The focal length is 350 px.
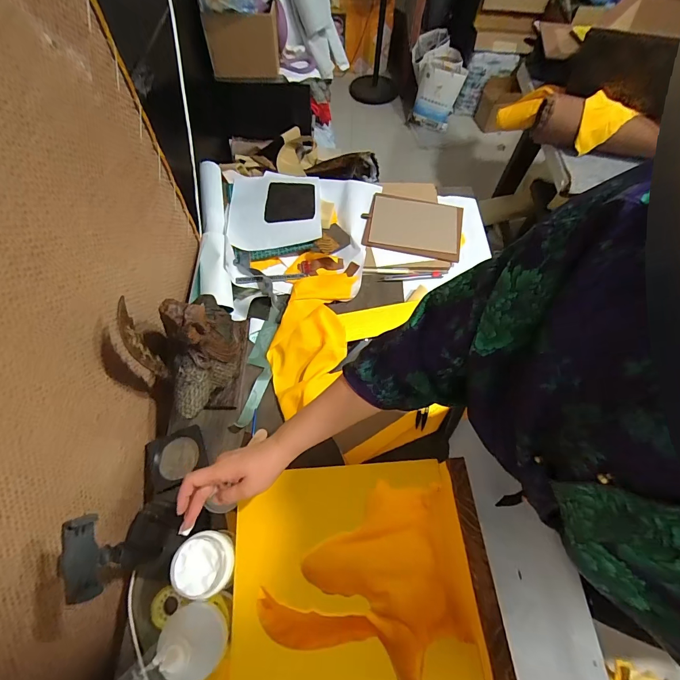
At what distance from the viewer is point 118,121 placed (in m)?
0.51

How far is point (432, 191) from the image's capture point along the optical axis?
956mm

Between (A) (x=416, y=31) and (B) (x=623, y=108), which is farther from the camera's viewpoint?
(A) (x=416, y=31)

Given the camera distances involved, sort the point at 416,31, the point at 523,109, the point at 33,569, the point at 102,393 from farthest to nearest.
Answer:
the point at 416,31 → the point at 523,109 → the point at 102,393 → the point at 33,569

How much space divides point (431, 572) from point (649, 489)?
0.40 metres

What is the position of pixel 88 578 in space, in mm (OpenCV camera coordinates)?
(-248, 235, 347)

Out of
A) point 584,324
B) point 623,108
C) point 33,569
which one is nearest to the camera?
point 584,324

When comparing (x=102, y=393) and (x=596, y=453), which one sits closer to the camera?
(x=596, y=453)

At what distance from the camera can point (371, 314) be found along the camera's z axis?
2.452 ft

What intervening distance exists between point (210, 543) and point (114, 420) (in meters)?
0.24

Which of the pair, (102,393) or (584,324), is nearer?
(584,324)

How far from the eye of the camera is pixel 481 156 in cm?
205.7

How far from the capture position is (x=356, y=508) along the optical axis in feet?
1.77

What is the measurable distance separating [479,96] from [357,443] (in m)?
2.33

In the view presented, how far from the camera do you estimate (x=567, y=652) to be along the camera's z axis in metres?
0.53

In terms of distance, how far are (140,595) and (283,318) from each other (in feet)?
1.68

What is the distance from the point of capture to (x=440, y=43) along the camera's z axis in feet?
6.55

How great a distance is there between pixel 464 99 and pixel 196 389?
2.35 m

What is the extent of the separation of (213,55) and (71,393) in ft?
3.62

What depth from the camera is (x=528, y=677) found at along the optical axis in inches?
20.30

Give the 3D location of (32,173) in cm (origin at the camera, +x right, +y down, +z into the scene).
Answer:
(-33.3, -18.0, 37.6)

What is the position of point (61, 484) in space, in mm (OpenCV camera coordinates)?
(-358, 186, 451)

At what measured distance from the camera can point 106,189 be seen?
491 mm
